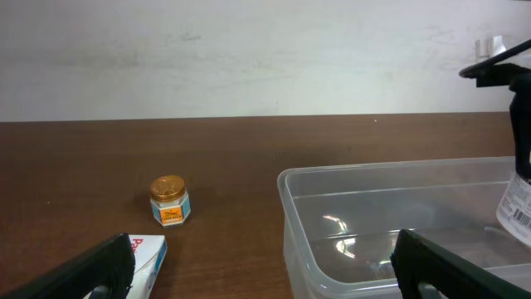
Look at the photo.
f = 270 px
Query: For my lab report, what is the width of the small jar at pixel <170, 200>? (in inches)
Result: ~1.7 in.
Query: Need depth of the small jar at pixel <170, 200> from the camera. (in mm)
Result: ~305 mm.
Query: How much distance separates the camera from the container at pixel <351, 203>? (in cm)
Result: ~29.6 cm.
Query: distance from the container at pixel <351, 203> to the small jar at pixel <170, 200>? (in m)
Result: ~0.202 m.
